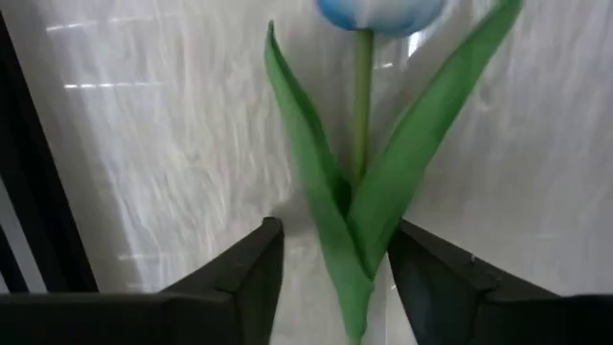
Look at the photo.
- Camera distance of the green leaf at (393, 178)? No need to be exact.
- Approximately 0.09 m.
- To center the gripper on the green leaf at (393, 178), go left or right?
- Right for the green leaf at (393, 178).
